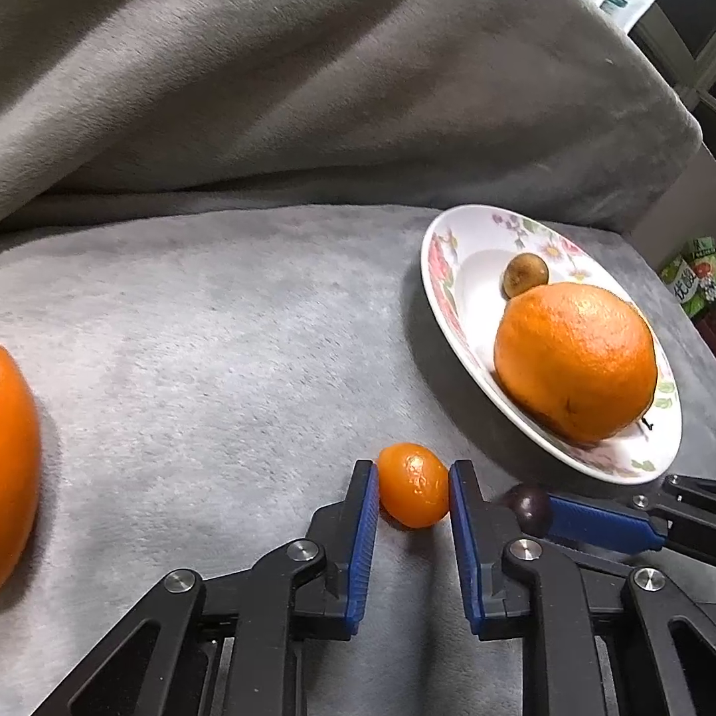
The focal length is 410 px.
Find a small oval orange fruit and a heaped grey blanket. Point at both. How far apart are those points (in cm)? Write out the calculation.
Small oval orange fruit: at (412, 479), depth ≈ 12.3 cm
Heaped grey blanket: at (416, 65), depth ≈ 15.9 cm
Gap in the image plane ≈ 18.2 cm
Depth gap = 15.9 − 12.3 = 3.6 cm
Total distance = √(gap in the image plane² + depth gap²) = √(18.2² + 3.6²) = 18.6 cm
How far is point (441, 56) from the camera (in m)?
0.16
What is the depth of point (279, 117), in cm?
15.5
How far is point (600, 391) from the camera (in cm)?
13.4
